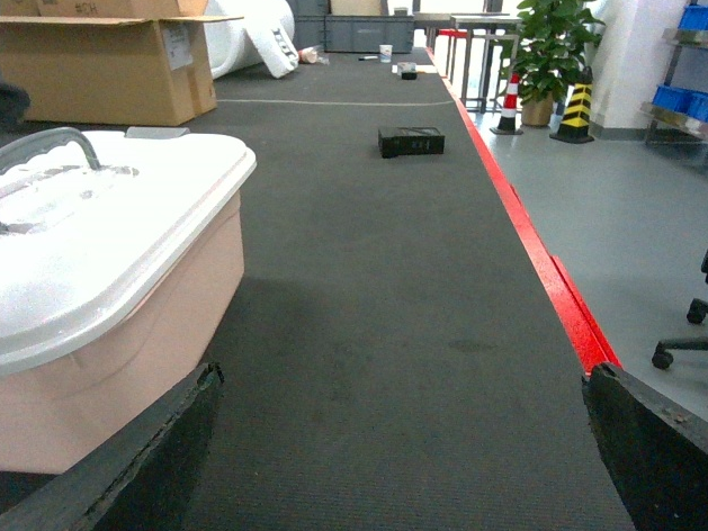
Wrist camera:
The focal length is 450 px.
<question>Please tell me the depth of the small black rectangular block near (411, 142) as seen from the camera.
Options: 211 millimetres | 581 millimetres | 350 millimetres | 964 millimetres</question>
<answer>964 millimetres</answer>
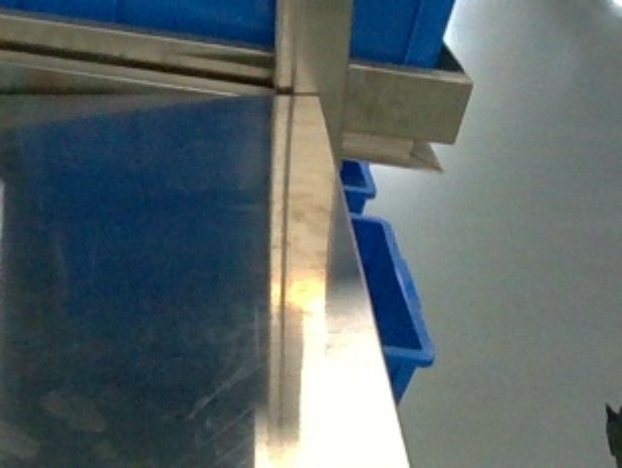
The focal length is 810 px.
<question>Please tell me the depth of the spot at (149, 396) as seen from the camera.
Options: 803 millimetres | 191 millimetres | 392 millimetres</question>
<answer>392 millimetres</answer>
